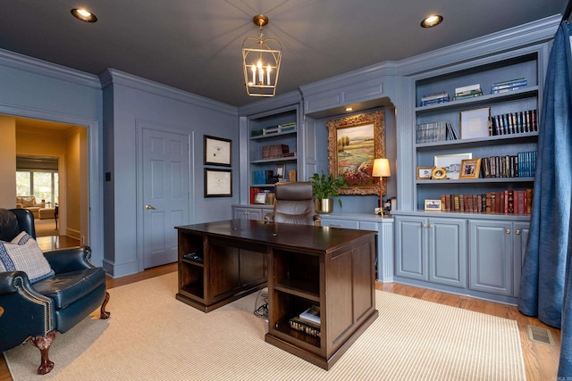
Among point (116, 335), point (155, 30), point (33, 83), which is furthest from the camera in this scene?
point (33, 83)

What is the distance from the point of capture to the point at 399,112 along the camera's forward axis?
11.0 ft

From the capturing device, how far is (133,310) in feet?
8.39

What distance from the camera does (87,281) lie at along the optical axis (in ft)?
6.72

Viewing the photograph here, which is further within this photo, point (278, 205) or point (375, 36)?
point (278, 205)

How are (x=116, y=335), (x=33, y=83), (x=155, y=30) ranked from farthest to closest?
1. (x=33, y=83)
2. (x=155, y=30)
3. (x=116, y=335)

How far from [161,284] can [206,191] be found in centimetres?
176

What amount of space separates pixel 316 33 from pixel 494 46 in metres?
1.78

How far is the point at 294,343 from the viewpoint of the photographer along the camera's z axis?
1886 mm

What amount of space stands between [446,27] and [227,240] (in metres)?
2.80

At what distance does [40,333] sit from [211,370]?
3.52 feet

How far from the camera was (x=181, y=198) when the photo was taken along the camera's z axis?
4.33 metres

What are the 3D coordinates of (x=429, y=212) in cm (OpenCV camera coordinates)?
(155, 24, 300)

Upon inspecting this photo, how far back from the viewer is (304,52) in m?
3.06

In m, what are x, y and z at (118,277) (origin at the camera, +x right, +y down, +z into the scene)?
(-2.15, 1.12, 3.55)

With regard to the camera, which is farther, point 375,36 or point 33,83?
point 33,83

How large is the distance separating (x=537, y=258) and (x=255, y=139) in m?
4.22

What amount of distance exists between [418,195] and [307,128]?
1843 millimetres

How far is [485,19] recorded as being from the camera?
2.47 metres

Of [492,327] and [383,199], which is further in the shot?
[383,199]

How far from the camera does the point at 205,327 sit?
2248 mm

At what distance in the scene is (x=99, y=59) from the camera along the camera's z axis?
10.5ft

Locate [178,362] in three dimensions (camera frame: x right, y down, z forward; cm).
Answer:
(-70, 112, 179)
